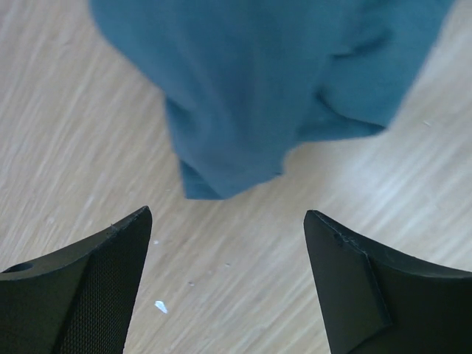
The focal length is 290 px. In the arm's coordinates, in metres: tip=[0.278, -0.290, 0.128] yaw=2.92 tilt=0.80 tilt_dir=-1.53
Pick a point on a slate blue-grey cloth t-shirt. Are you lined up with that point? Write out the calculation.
Slate blue-grey cloth t-shirt: pixel (296, 74)
Spot straight below the gripper: (262, 185)
Error right in the image: about 0.029 m
Error up in the image: about 0.083 m
Image right, in the arm's axes = (cos(yaw), sin(yaw)) = (cos(2.92), sin(2.92)) = (-0.976, 0.220)
Image up, in the arm's axes = (-sin(yaw), cos(yaw)) = (-0.220, -0.976)
Move = error right * image right + error up * image up = 0.029 * (-0.976, 0.220) + 0.083 * (-0.220, -0.976) = (-0.047, -0.075) m
New position = tip + move = (0.278, -0.290) + (-0.047, -0.075) = (0.231, -0.365) m
Length of the move = sqrt((-0.047)^2 + (-0.075)^2) = 0.089 m
Lined up (within 0.02 m)? 0.089 >= 0.02, so no
